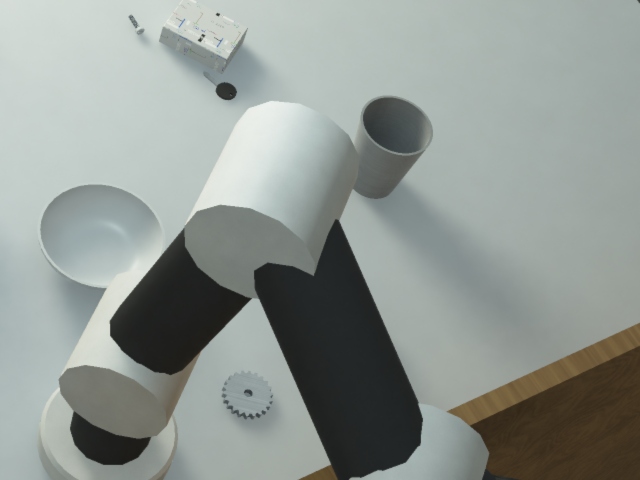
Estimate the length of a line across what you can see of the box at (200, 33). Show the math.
Physical span ≈ 9.3 cm
Opposite edges: (170, 17), (236, 52)
Span in pixels = √((236 − 170)² + (52 − 17)²) = 75 px
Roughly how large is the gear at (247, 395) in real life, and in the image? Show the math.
Physical span ≈ 5.4 cm
Opposite edges: (224, 386), (270, 404)
Span in pixels = √((270 − 224)² + (404 − 386)²) = 49 px
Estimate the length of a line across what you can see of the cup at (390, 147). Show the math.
Physical span ≈ 12.5 cm
Opposite edges: (377, 198), (403, 98)
Span in pixels = √((403 − 377)² + (198 − 98)²) = 103 px
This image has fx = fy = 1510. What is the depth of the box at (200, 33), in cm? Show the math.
Depth = focal length × physical span ÷ span in pixels = 1510 × 9.3 ÷ 75 = 187.2 cm
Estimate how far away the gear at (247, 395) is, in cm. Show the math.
Depth = focal length × physical span ÷ span in pixels = 1510 × 5.4 ÷ 49 = 166.4 cm
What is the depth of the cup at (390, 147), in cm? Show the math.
Depth = focal length × physical span ÷ span in pixels = 1510 × 12.5 ÷ 103 = 183.3 cm
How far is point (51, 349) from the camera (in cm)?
160.0
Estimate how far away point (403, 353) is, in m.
1.721
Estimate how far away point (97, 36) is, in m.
1.867
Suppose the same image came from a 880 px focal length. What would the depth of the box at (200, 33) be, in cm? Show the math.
Depth = focal length × physical span ÷ span in pixels = 880 × 9.3 ÷ 75 = 109.1 cm
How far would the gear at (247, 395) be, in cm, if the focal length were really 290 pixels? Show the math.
Depth = focal length × physical span ÷ span in pixels = 290 × 5.4 ÷ 49 = 32.0 cm
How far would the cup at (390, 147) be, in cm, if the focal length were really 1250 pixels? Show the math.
Depth = focal length × physical span ÷ span in pixels = 1250 × 12.5 ÷ 103 = 151.7 cm
